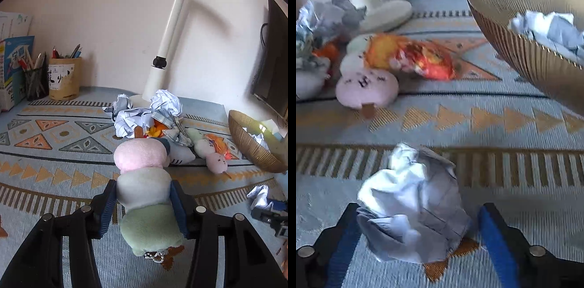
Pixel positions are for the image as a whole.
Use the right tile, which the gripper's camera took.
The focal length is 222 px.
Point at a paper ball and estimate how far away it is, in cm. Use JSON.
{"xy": [413, 204], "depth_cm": 9.9}
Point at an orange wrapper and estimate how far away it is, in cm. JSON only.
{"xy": [413, 57], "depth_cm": 18.9}
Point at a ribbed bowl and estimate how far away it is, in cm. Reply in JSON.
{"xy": [560, 75], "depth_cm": 10.5}
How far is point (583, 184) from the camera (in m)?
0.126
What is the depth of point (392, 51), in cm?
18.2
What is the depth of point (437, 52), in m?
0.197
